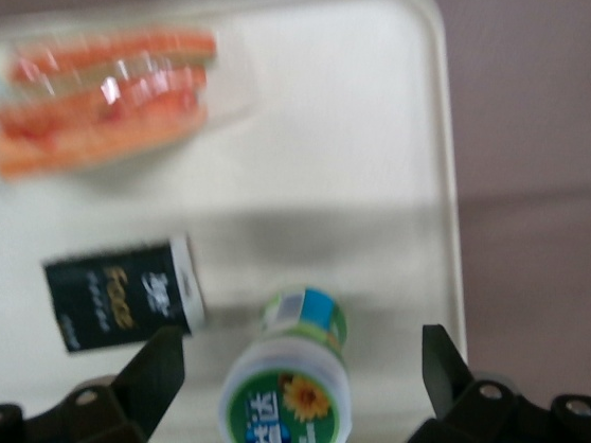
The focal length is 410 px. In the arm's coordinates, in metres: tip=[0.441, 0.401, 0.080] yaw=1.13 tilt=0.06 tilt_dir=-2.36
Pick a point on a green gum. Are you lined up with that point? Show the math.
Green gum: at (288, 399)
Spot straight below the gripper: (323, 265)
Gap right in the picture: about -0.007 m
Gap up in the picture: about -0.027 m
Picture right, in the arm's axes = (cos(yaw), sin(yaw)) = (cos(1.13), sin(1.13)) = (0.427, 0.904)
Picture up, in the arm's axes = (-sin(yaw), cos(yaw)) = (-0.904, 0.427)
Move = gap right * picture right + gap up * picture up = -0.007 * (0.427, 0.904) + (-0.027) * (-0.904, 0.427) = (0.021, -0.018) m
Target = tip + move = (0.441, 0.401) + (0.021, -0.018) = (0.462, 0.383) m
Distance to move = sqrt(0.021^2 + (-0.018)^2) = 0.028 m
Lined up (within 0.02 m)? 0.028 >= 0.02, so no
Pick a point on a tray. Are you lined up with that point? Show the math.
Tray: at (390, 126)
Spot straight below the gripper: (323, 265)
Gap right in the picture: about 0.039 m
Gap up in the picture: about 0.078 m
Picture right, in the arm's axes = (cos(yaw), sin(yaw)) = (cos(1.13), sin(1.13)) = (0.427, 0.904)
Picture up, in the arm's axes = (-sin(yaw), cos(yaw)) = (-0.904, 0.427)
Move = gap right * picture right + gap up * picture up = 0.039 * (0.427, 0.904) + 0.078 * (-0.904, 0.427) = (-0.054, 0.069) m
Target = tip + move = (0.441, 0.401) + (-0.054, 0.069) = (0.387, 0.470) m
Distance to move = sqrt((-0.054)^2 + 0.069^2) = 0.088 m
Lined up (within 0.02 m)? 0.088 >= 0.02, so no
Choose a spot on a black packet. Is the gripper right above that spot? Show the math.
Black packet: at (121, 291)
Spot straight below the gripper: (323, 265)
Gap right in the picture: about -0.105 m
Gap up in the picture: about -0.005 m
Picture right, in the arm's axes = (cos(yaw), sin(yaw)) = (cos(1.13), sin(1.13)) = (0.427, 0.904)
Picture up, in the arm's axes = (-sin(yaw), cos(yaw)) = (-0.904, 0.427)
Move = gap right * picture right + gap up * picture up = -0.105 * (0.427, 0.904) + (-0.005) * (-0.904, 0.427) = (-0.040, -0.097) m
Target = tip + move = (0.441, 0.401) + (-0.040, -0.097) = (0.401, 0.304) m
Distance to move = sqrt((-0.040)^2 + (-0.097)^2) = 0.105 m
Lined up (within 0.02 m)? 0.105 >= 0.02, so no
